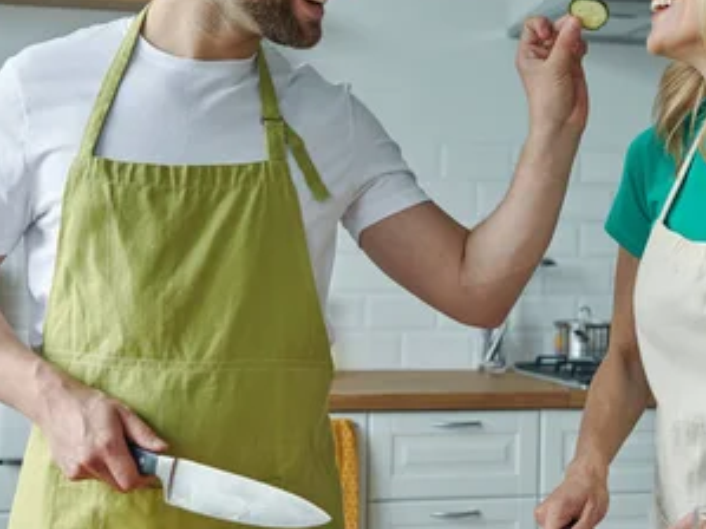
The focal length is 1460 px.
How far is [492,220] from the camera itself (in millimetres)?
2136

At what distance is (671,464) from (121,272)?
805 mm

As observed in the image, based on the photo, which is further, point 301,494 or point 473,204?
point 473,204

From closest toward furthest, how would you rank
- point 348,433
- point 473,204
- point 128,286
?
point 128,286 < point 348,433 < point 473,204

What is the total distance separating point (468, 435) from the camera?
3.79 metres

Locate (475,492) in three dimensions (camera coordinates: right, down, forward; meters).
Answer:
(0.32, 0.59, 3.80)

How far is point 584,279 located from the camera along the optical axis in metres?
4.64

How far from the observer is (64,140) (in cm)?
205

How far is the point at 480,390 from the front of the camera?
3.82 meters

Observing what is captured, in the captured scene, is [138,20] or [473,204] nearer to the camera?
[138,20]

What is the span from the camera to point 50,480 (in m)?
1.97

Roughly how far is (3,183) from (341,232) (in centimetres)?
249

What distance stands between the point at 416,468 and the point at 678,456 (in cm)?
179

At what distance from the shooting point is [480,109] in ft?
15.0

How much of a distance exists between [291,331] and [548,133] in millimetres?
451

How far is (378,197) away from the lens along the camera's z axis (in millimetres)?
2193

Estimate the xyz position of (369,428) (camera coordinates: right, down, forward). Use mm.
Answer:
(43, 417, 3735)

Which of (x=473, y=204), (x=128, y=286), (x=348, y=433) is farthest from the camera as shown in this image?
(x=473, y=204)

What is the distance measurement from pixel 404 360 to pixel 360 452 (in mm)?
819

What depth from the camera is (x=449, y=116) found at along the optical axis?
4.55m

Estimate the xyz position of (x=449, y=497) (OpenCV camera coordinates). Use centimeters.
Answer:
(25, 60, 379)

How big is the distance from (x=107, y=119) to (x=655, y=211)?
825 millimetres

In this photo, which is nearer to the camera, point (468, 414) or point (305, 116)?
point (305, 116)
